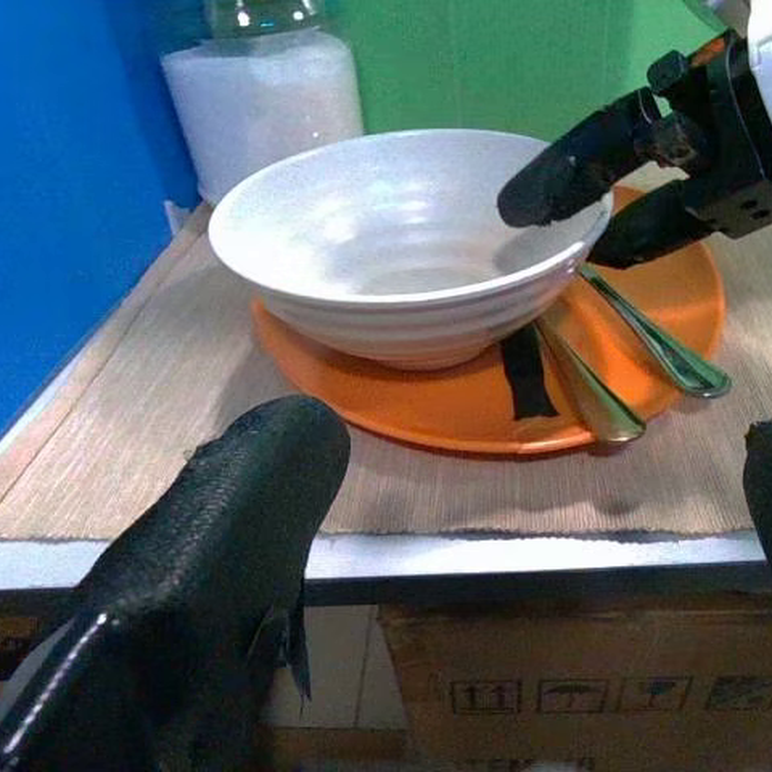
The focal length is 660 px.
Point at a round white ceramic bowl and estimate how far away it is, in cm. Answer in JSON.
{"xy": [373, 242], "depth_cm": 32.0}
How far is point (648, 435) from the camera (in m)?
0.253
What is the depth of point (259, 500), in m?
0.072
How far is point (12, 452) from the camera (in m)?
0.259
